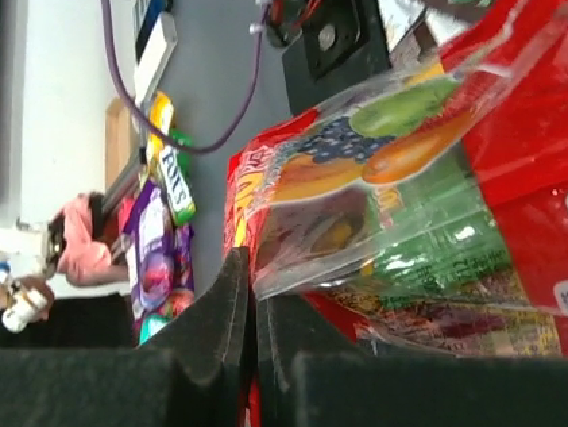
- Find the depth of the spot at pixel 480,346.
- 12.4 centimeters.
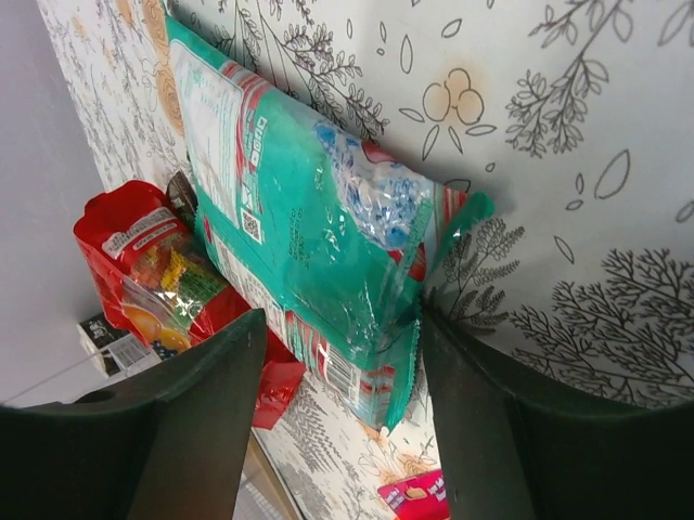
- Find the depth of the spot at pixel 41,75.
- 41.0 centimeters.
